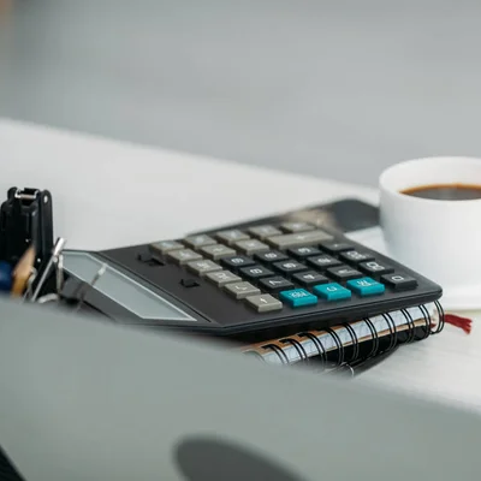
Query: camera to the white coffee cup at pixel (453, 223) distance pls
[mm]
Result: Around 1059 mm.
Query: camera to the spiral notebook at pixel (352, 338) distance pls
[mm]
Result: Around 972 mm.
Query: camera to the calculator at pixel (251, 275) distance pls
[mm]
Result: Around 990 mm.
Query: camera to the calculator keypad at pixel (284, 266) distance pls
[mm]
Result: Around 1008 mm.
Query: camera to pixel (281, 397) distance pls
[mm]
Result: Around 712 mm.
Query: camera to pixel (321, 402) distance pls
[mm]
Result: Around 705 mm.
